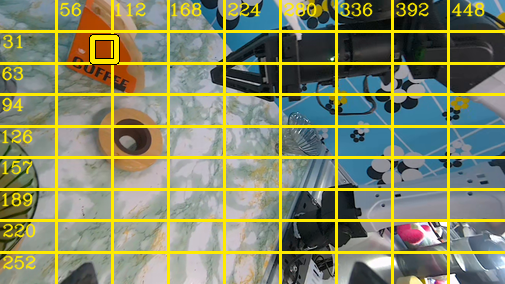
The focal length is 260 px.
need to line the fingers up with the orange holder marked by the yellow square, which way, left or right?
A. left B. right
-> A. left
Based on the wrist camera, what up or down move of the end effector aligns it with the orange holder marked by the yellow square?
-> up 1.0 cm
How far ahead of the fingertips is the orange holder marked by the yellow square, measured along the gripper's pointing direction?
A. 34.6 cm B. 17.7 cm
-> A. 34.6 cm
